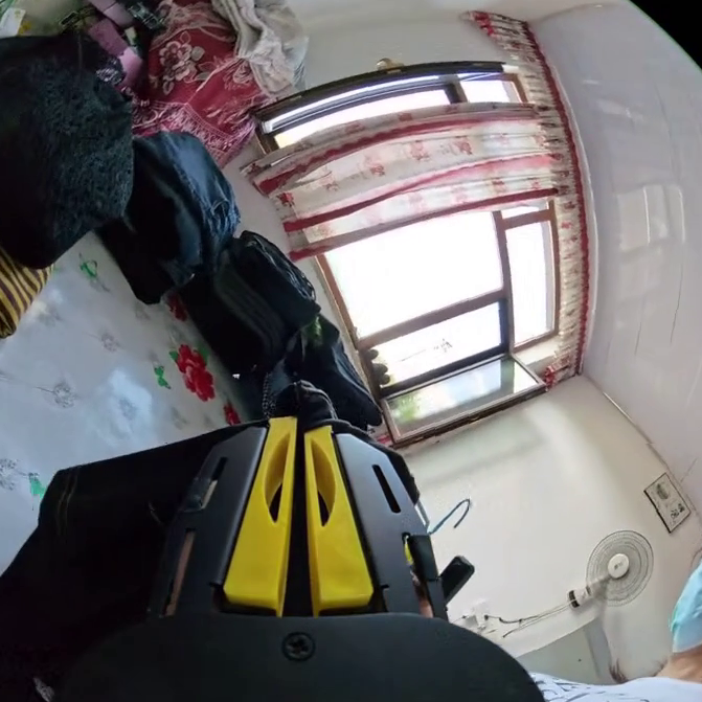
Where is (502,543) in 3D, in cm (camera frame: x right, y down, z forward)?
(129.7, 144.1, 187.4)

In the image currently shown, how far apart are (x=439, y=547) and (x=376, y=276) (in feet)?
7.774

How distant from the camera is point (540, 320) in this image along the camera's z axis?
10.205ft

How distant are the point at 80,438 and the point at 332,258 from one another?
2360mm

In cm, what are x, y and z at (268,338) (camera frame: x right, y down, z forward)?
(-24.9, -4.3, 87.7)

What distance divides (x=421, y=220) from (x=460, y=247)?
0.651 m

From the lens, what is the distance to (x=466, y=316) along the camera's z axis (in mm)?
2955

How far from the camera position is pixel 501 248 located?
8.589 ft

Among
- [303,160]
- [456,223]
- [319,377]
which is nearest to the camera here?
[319,377]

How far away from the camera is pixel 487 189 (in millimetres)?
2017

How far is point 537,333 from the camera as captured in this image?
10.428 feet

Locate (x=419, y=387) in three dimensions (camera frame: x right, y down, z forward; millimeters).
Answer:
(744, 376, 3168)

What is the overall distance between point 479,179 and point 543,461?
2424 millimetres

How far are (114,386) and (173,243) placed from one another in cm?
39.3

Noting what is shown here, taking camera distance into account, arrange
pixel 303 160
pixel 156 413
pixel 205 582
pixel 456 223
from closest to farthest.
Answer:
1. pixel 205 582
2. pixel 156 413
3. pixel 303 160
4. pixel 456 223

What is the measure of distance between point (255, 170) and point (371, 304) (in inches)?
60.35

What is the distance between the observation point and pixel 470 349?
124.08 inches

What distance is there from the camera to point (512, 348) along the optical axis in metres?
3.155

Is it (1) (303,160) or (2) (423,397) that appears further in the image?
(2) (423,397)

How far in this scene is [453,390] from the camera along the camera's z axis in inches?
125.73

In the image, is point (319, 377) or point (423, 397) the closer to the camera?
point (319, 377)

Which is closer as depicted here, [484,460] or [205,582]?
[205,582]

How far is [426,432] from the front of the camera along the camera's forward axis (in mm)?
2837
